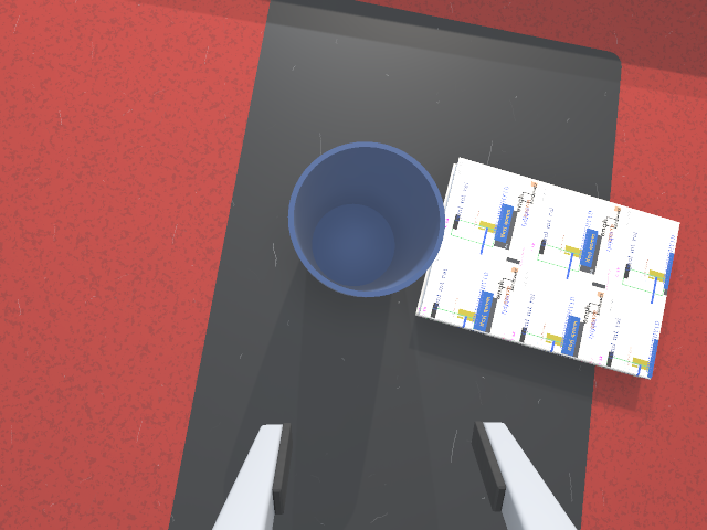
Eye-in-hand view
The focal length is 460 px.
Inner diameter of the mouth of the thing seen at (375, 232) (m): 0.088 meters
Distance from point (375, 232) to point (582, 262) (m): 0.172 meters
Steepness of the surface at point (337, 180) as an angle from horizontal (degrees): 84 deg
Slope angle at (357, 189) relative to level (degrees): 83 deg
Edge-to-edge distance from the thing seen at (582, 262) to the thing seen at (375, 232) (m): 0.025 meters
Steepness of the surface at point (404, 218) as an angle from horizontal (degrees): 83 deg
